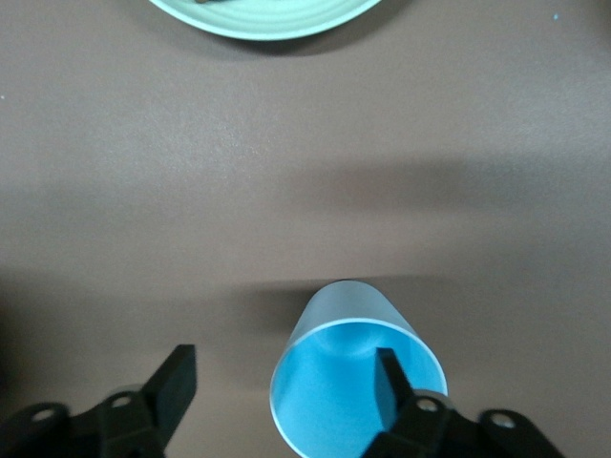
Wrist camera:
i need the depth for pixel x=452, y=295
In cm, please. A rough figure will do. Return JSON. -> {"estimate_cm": 23}
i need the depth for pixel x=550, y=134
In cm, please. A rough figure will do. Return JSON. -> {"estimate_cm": 21}
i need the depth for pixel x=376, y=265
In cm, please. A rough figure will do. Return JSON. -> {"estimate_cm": 23}
